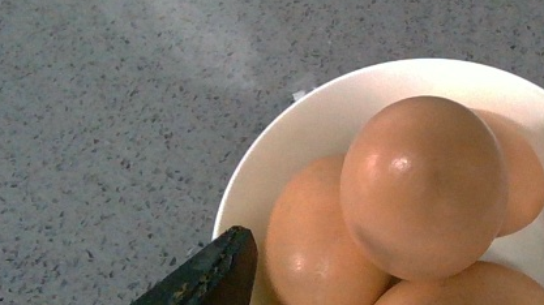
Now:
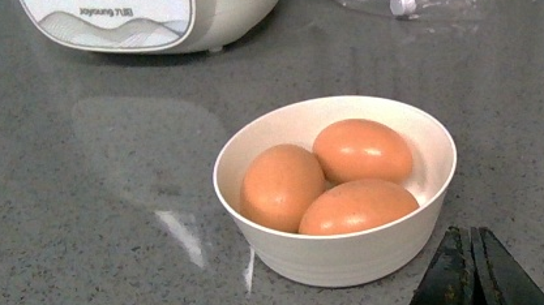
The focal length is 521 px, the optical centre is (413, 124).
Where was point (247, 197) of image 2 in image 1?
[270, 273]
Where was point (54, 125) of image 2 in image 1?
[40, 32]
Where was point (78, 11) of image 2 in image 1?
out of view
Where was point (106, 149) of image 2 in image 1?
[101, 82]
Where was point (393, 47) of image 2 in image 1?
out of view
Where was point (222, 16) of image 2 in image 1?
out of view
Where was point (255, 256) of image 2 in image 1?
out of view
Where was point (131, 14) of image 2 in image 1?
out of view
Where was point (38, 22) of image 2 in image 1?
out of view
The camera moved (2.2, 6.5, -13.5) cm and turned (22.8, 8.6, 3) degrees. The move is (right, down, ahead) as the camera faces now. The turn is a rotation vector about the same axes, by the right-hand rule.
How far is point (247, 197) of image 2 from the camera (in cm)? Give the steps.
Match in image 1: (270, 273)
Lens distortion: small
Corrected for the turn = (270, 273) rotated by (-22.8, -8.6, -3) degrees = (150, 576)
Disparity in y = 576 − 197 = 379 px
Pixels from centre = 576 − 124 = 452 px
Depth = (focal length × move down − pixels from centre × move ahead) ÷ disparity = (521 × 6.5 − 452 × (-13.5)) ÷ 379 = (3386.5 − (-6102)) ÷ 379 = 9488.5 ÷ 379 = 25.0 cm
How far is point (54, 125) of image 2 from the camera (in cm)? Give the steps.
Match in image 1: (40, 32)
Lens distortion: too large to triangulate
Estimated depth ≈ 37.6 cm
